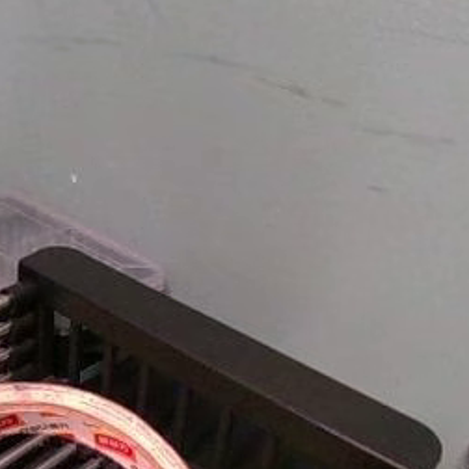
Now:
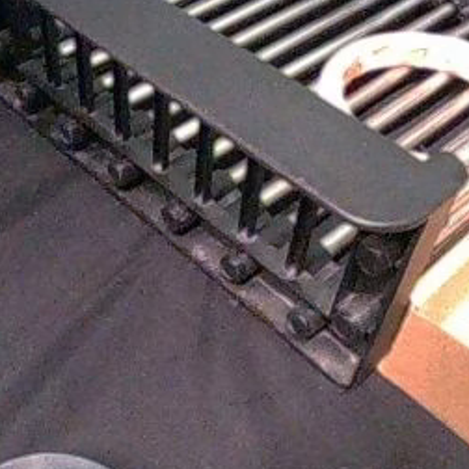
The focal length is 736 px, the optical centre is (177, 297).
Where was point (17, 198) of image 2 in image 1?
out of view
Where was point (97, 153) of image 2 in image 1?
out of view
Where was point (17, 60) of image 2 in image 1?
out of view
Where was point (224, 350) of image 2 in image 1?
out of view
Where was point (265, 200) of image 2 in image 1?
out of view
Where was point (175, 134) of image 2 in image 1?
out of view
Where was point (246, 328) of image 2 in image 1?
out of view
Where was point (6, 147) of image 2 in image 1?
out of view
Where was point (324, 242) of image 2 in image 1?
out of view
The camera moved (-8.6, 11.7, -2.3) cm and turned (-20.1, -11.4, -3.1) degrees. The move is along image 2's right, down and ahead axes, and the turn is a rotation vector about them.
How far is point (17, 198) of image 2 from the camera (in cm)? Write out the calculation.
Match in image 1: out of view, so can't triangulate
Depth by eye ≈ 29.2 cm
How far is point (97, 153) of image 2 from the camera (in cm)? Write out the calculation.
Match in image 1: out of view, so can't triangulate
Depth by eye ≈ 30.2 cm
